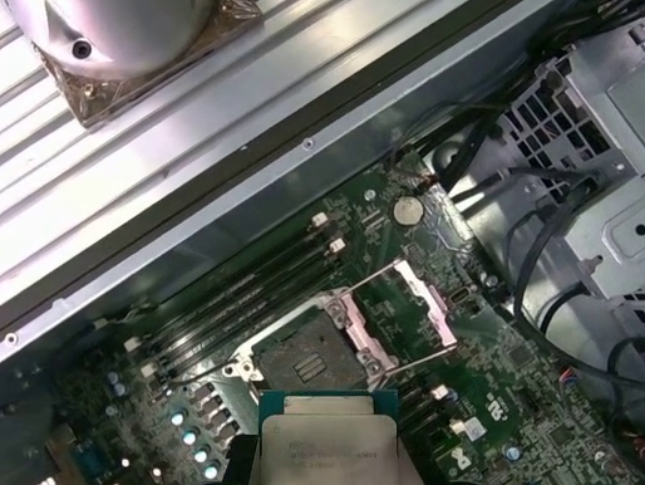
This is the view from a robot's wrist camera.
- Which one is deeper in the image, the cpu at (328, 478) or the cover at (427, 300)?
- the cover
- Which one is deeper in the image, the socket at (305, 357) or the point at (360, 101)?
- the socket at (305, 357)
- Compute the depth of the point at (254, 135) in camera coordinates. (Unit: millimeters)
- 369 millimeters
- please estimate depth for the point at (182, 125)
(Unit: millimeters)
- 373 millimeters
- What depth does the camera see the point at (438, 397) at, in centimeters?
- 31.5 centimeters
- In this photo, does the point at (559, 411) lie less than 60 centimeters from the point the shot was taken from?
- yes
